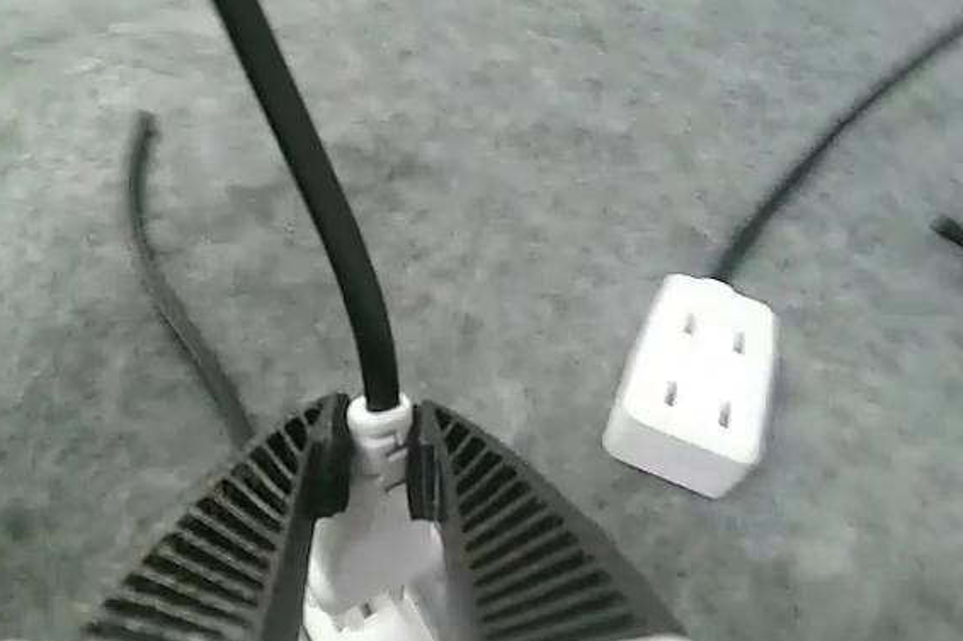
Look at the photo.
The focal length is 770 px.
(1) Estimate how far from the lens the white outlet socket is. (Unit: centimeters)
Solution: 17.0cm.
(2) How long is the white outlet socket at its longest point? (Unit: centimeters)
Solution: 5.0cm.
